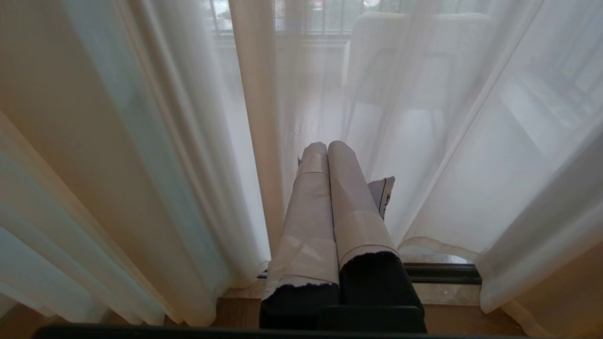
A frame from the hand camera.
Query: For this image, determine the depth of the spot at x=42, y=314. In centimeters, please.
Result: Roughly 102.5 centimeters from the viewpoint.
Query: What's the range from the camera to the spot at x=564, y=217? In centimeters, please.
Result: The depth is 68.3 centimeters.
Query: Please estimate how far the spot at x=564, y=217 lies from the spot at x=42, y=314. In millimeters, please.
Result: Around 1566 millimeters.
